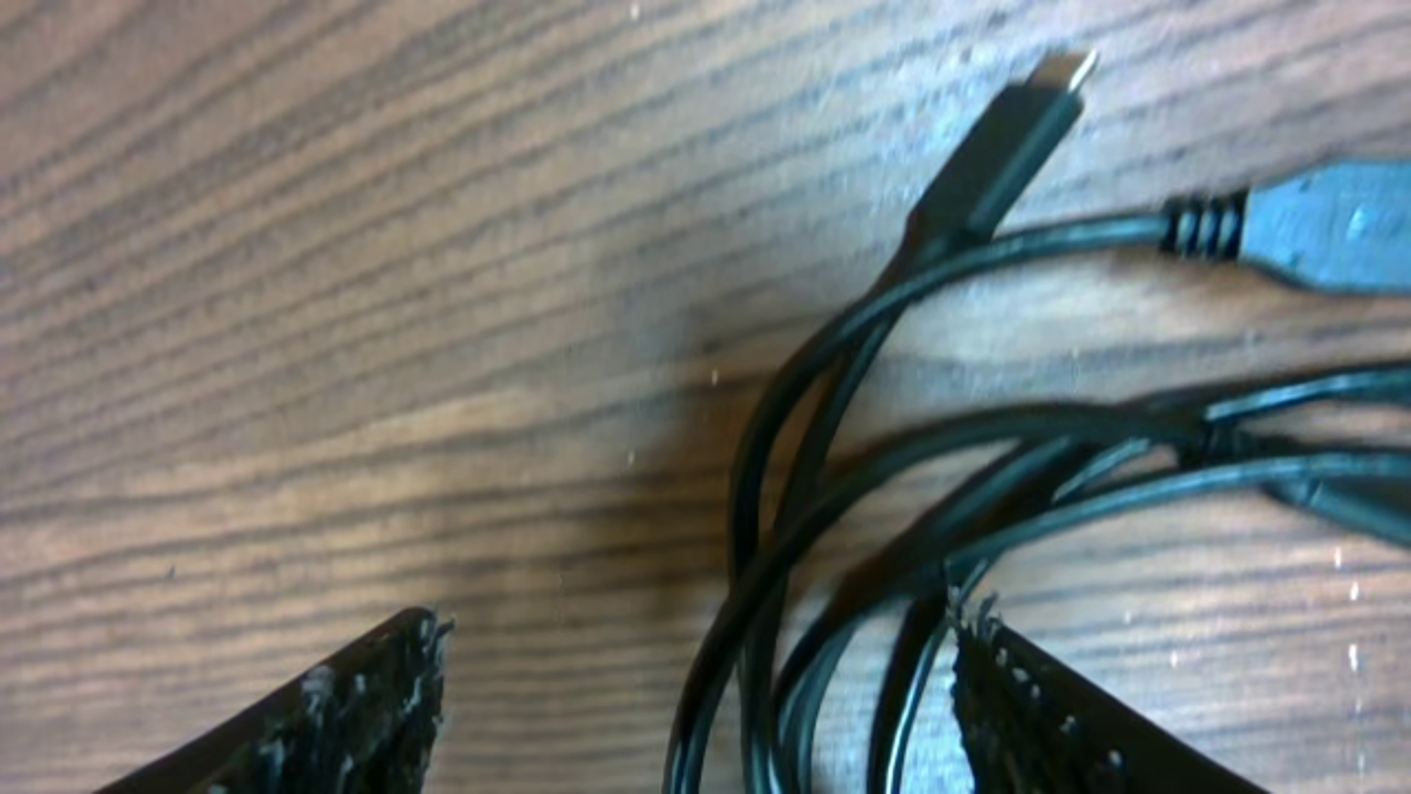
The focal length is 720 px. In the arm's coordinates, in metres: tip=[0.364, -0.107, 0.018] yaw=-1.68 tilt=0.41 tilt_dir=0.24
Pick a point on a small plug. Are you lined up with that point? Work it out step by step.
Small plug: at (1017, 133)
Spot straight below the gripper: (721, 596)
Gap right in the picture ≈ 0.043 m
Gap up in the picture ≈ 0.072 m
Picture right, in the arm's axes = (cos(yaw), sin(yaw)) = (cos(-1.68), sin(-1.68)) = (-0.109, -0.994)
Picture up, in the arm's axes = (-sin(yaw), cos(yaw)) = (0.994, -0.109)
Move = gap right × picture right + gap up × picture up = 0.043 × (-0.109, -0.994) + 0.072 × (0.994, -0.109) = (0.067, -0.051) m
Goal = tip + move = (0.364, -0.107) + (0.067, -0.051) = (0.431, -0.158) m
Distance to move = √(0.067² + (-0.051)²) = 0.084 m
Lined up (within 0.02 m)? 0.084 ≥ 0.02, so no
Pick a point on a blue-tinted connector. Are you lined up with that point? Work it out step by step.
Blue-tinted connector: at (1323, 221)
Spot straight below the gripper: (721, 596)
Gap right in the picture ≈ 0.084 m
Gap up in the picture ≈ 0.059 m
Picture right, in the arm's axes = (cos(yaw), sin(yaw)) = (cos(-1.68), sin(-1.68)) = (-0.109, -0.994)
Picture up, in the arm's axes = (-sin(yaw), cos(yaw)) = (0.994, -0.109)
Move = gap right × picture right + gap up × picture up = 0.084 × (-0.109, -0.994) + 0.059 × (0.994, -0.109) = (0.049, -0.090) m
Goal = tip + move = (0.364, -0.107) + (0.049, -0.090) = (0.413, -0.197) m
Distance to move = √(0.049² + (-0.090)²) = 0.102 m
Lined up (within 0.02 m)? 0.102 ≥ 0.02, so no
